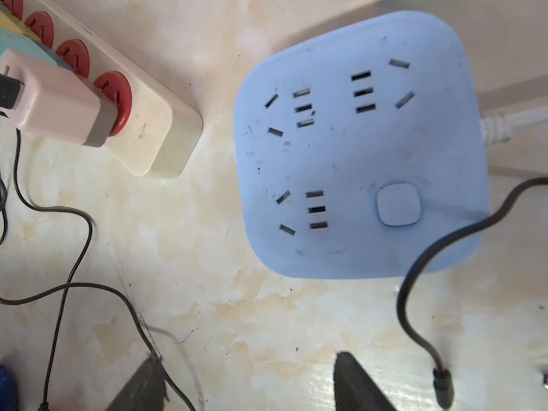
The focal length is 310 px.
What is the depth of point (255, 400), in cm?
18.0
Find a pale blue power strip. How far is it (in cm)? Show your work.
Position in the image: (360, 143)
Edge pixels: (237, 166), (480, 132)
Span in pixels = sqrt((480 - 237)^2 + (166 - 132)^2) = 245 px
Actual span: about 9.7 cm
Distance from the camera = focal length * actual span / span in pixels = 310 * 9.7 / 245 = 12.3 cm
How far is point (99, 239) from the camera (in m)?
0.236
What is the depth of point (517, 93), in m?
0.130
